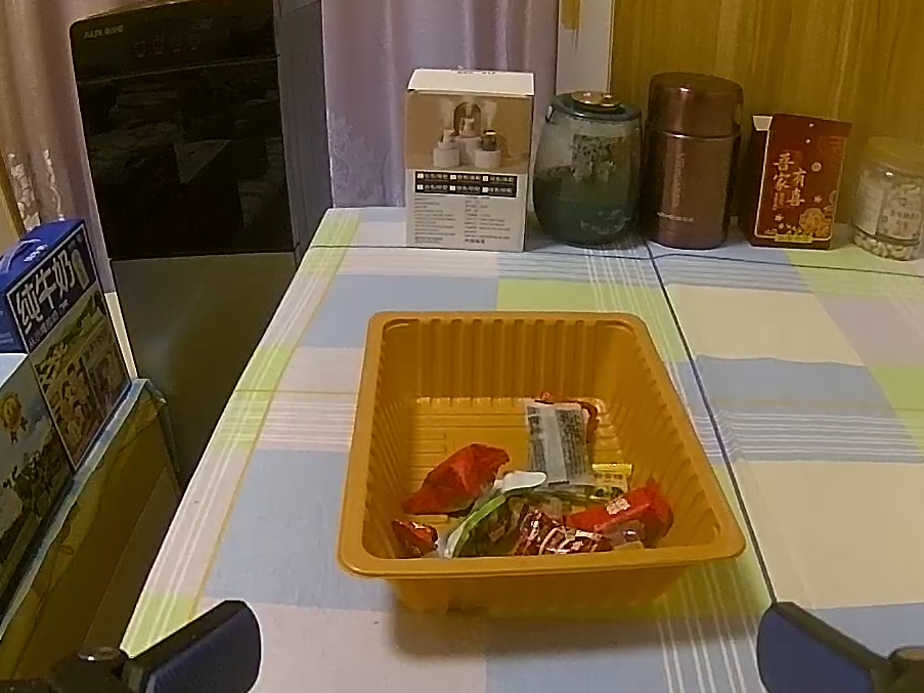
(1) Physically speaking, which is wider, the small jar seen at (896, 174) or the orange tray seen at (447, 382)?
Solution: the orange tray
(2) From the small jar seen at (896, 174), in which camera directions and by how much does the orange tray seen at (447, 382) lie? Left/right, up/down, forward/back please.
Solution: 52.3 cm to the left; 27.1 cm down; 21.9 cm back
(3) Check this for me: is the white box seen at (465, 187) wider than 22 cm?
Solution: no
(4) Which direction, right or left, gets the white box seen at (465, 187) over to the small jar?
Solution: right
